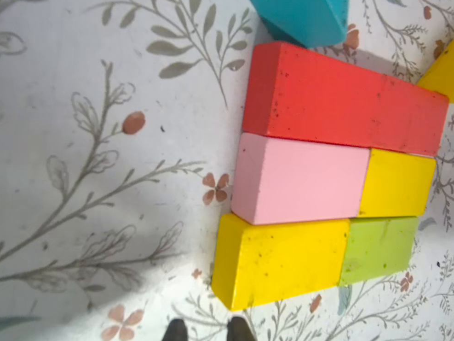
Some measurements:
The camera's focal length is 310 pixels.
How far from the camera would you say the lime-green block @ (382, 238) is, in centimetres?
15.0 centimetres

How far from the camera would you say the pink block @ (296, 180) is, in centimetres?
11.5 centimetres

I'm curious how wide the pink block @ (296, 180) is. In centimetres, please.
2.9 centimetres

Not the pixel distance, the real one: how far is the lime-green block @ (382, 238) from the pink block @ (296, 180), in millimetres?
68 millimetres

